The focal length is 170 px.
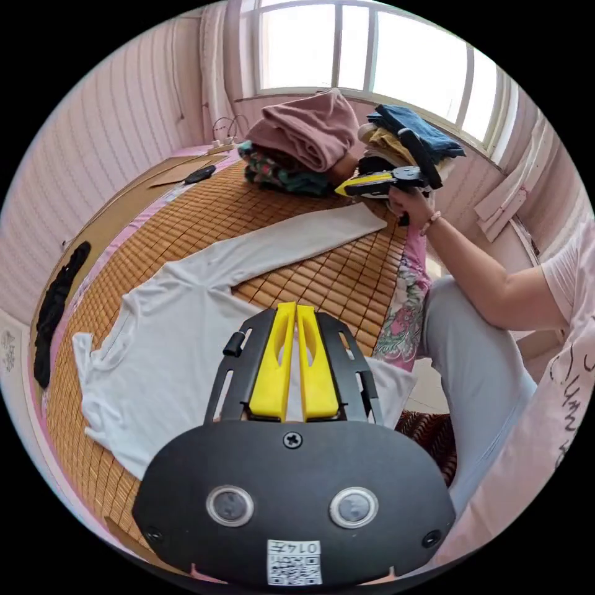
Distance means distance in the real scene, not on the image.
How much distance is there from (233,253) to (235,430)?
0.47 metres

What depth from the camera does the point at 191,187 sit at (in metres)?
0.69

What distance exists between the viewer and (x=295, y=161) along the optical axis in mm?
485

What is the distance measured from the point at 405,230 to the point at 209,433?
2.259 ft

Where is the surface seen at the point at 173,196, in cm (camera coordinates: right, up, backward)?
(-65.5, 55.1, -65.5)

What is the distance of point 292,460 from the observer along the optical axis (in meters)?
0.04

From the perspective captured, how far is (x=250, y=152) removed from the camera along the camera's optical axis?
509 mm

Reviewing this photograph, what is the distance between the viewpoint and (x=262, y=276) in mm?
414

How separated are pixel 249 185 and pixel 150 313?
652mm

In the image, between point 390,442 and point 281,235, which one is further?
point 281,235

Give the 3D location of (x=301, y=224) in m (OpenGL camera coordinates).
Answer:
(0.004, 0.240, -0.500)

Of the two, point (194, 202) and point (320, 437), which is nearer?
point (320, 437)

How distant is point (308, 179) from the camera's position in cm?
54.1

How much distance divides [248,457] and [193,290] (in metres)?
0.45

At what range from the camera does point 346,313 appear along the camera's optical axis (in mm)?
370

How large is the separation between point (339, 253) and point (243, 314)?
0.29 m

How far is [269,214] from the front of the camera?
1.785ft

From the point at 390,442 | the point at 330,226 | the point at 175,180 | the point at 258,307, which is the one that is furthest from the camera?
the point at 175,180

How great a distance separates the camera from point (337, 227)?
496 mm

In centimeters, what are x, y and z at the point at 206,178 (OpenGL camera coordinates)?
(-51.7, 68.5, -73.0)

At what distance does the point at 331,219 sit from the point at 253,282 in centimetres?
32.2

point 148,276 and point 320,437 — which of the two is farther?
point 148,276

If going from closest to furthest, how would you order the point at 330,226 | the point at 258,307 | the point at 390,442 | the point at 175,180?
the point at 390,442
the point at 258,307
the point at 330,226
the point at 175,180
